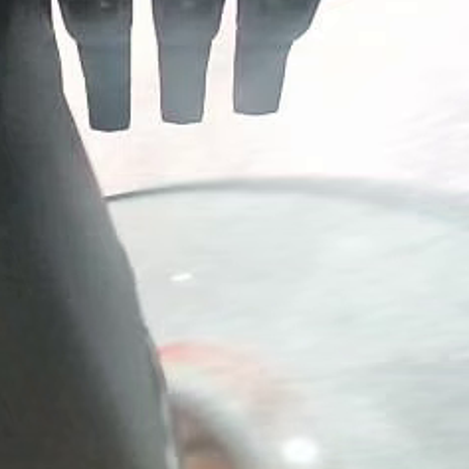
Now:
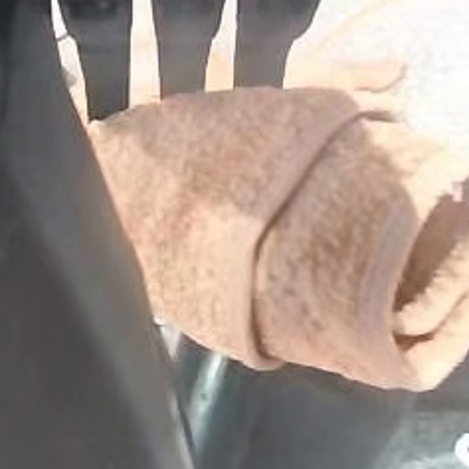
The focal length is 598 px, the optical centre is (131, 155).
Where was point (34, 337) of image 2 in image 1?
moved
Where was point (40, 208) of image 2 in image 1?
moved
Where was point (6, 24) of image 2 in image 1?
on the gripper
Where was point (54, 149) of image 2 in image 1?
on the gripper
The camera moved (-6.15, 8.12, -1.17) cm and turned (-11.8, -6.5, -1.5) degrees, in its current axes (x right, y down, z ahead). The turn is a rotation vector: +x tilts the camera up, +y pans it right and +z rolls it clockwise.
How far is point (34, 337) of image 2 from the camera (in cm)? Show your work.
Match in image 1: it moved, so can't triangulate
Depth ≈ 7.2 cm
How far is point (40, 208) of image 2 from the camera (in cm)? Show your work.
Match in image 1: it moved, so can't triangulate
Depth ≈ 6.7 cm
